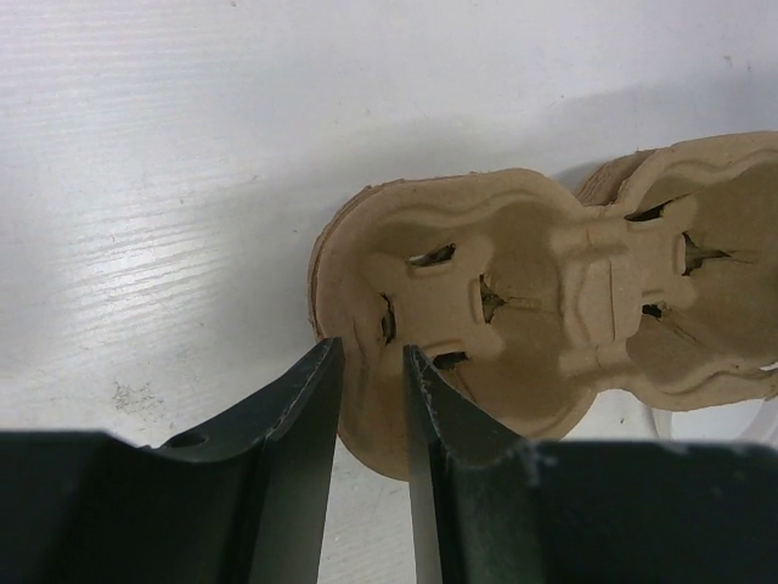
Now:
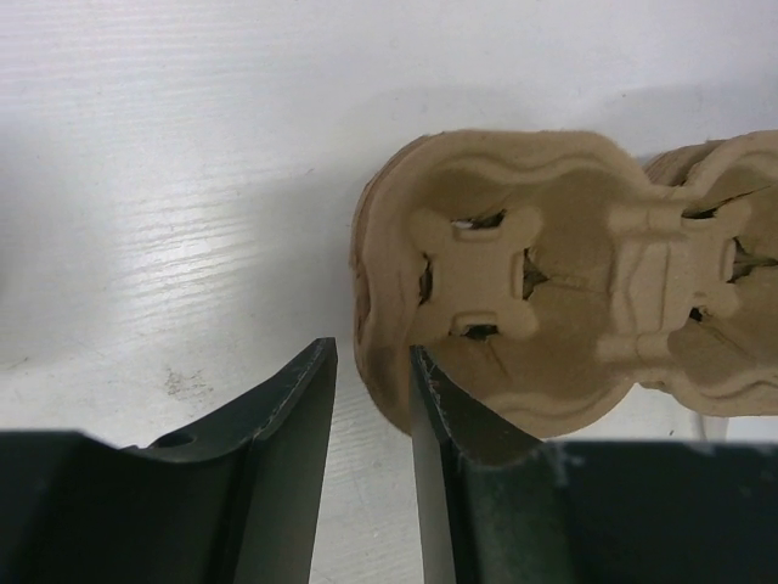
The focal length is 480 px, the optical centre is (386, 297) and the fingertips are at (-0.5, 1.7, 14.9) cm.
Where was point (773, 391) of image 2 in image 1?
[732, 379]
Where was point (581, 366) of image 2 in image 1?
[546, 383]
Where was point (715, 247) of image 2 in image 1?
[666, 244]
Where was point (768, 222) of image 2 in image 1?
[713, 215]
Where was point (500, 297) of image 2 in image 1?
[462, 324]
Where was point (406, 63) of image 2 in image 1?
[347, 68]
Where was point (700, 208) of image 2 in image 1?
[644, 211]
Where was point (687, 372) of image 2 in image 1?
[648, 374]
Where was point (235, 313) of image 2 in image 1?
[184, 322]
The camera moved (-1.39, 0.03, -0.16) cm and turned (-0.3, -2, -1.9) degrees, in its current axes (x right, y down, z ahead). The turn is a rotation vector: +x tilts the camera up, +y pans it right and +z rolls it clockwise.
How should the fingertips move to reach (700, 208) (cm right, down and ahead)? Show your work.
Match in image 1: (644, 211)
Lens distortion: too large to triangulate
Estimated depth ≈ 21.8 cm
Right of the camera ≈ 14.5 cm
Down from the camera ≈ -4.1 cm
Offset = (right, down, depth) - fingertips = (14.5, -4.1, 21.8) - (-0.5, 1.7, 14.9) = (15.0, -5.8, 6.9) cm
Between the fingers? no
